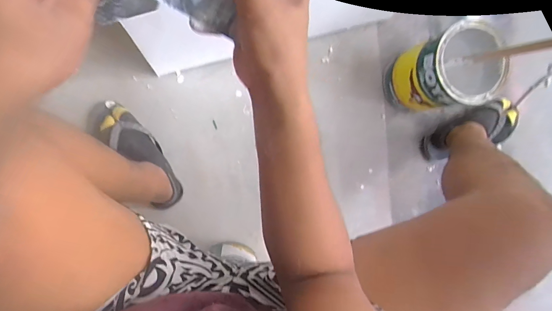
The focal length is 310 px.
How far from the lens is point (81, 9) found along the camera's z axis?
7.47 inches

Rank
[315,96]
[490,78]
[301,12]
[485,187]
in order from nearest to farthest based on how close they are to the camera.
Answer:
[301,12]
[485,187]
[490,78]
[315,96]

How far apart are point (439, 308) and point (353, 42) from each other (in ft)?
2.016

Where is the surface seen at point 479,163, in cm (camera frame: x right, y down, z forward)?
(33.2, 1.3, 50.5)

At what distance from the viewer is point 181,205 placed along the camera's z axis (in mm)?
769

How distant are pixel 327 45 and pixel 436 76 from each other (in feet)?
0.887

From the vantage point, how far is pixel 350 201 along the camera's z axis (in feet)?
2.614

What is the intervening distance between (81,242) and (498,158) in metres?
0.639

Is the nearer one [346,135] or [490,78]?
[490,78]

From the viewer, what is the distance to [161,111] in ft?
2.408

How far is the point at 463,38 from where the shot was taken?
0.593 metres

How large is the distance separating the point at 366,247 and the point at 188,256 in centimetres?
26.1

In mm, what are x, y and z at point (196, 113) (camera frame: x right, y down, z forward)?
(-189, -99, 736)

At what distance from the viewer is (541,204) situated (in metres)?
0.384

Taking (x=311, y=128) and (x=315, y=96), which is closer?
(x=311, y=128)

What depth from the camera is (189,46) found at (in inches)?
26.99

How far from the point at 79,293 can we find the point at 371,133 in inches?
26.85

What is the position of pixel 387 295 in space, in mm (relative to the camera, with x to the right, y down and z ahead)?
(146, 184, 408)

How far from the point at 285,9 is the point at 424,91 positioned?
1.697 feet

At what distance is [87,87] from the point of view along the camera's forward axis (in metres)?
0.680

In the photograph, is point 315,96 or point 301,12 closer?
point 301,12

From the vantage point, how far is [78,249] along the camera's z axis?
0.347m

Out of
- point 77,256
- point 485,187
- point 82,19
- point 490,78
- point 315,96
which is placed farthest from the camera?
point 315,96
